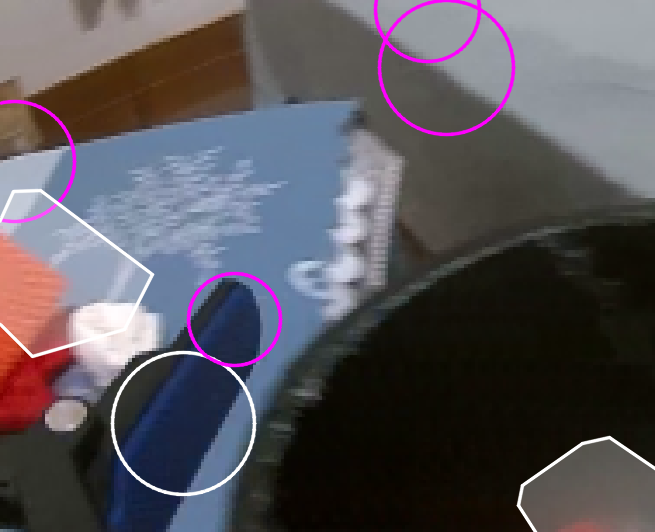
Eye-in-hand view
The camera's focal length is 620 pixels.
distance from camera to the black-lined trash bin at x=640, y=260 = 0.30 metres.
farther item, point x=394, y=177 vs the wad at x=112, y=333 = Point x=394, y=177.
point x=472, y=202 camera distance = 0.77 metres.
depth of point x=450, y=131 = 0.75 metres.
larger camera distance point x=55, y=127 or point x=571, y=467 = Point x=55, y=127.
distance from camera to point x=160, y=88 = 2.24 metres.
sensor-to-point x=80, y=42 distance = 2.09 metres.
